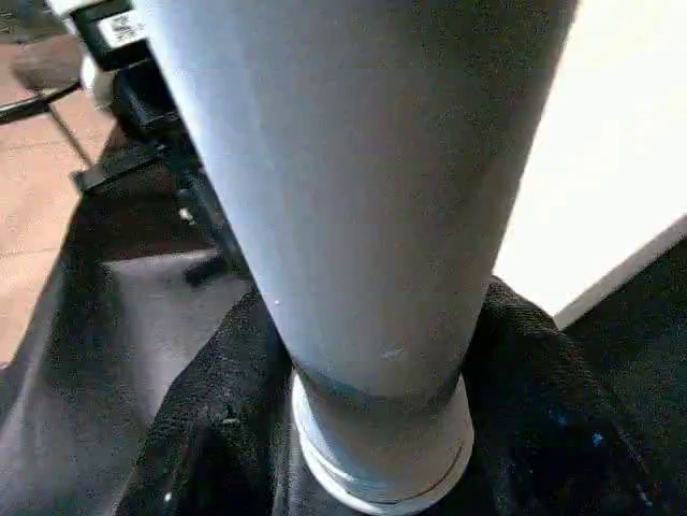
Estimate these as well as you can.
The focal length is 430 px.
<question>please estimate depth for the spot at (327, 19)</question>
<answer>It's roughly 34 millimeters from the lens.</answer>
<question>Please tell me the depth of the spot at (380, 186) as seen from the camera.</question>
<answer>Estimated at 45 millimeters.</answer>
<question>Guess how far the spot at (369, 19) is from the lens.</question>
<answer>It's 34 millimeters away.</answer>
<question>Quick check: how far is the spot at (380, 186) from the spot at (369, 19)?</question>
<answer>About 16 millimeters, straight-line.</answer>
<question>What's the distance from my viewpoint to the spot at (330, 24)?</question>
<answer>I'd say 34 millimeters.</answer>
